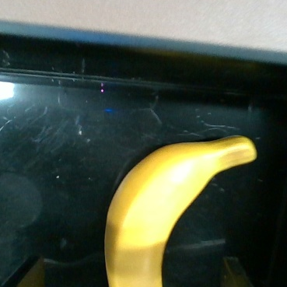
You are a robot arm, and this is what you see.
(1) In a straight line, how far is the banana at x=149, y=235 from the fingertips?
Solution: 2.4 cm
